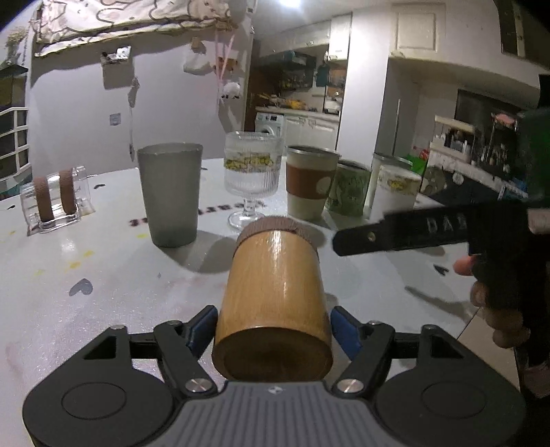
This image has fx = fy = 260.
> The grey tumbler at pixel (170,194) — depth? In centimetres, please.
25.4 cm
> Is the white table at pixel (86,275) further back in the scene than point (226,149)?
no
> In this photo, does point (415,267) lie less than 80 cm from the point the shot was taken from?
yes
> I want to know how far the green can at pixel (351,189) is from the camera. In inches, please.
15.9 in
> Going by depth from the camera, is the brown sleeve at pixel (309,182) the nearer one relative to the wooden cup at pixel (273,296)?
no
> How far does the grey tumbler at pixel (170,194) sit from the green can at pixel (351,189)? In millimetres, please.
284 mm
